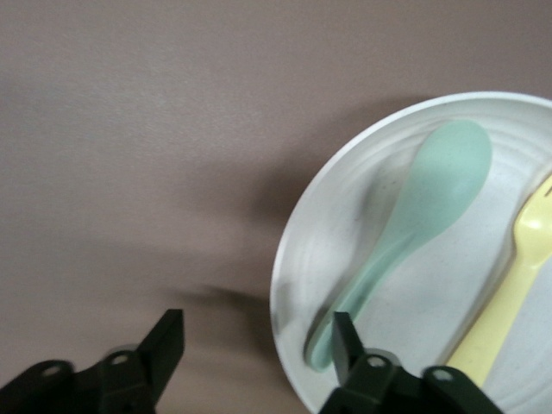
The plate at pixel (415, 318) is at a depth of 19 centimeters.
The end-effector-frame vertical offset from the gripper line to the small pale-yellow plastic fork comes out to 2 centimeters down.
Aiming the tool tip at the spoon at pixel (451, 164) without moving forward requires 10 centimeters right and 9 centimeters up.
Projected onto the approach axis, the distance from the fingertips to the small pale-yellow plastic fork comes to 2 centimeters.
